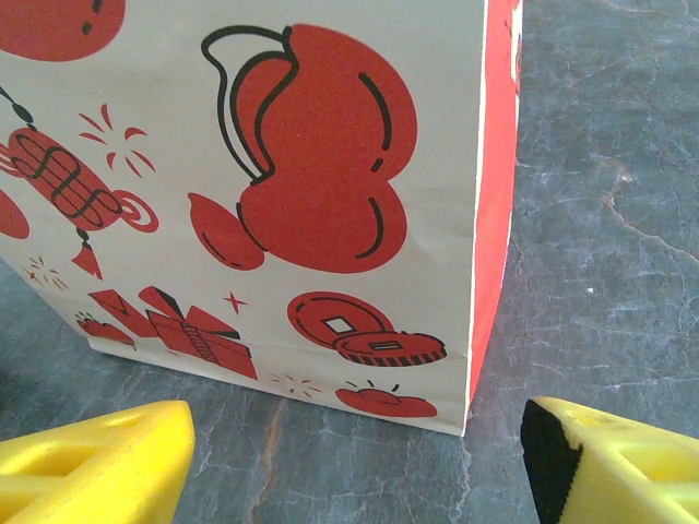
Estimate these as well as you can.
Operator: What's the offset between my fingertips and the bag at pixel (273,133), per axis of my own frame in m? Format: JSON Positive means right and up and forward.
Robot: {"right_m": -0.017, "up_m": 0.056, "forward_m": 0.029}
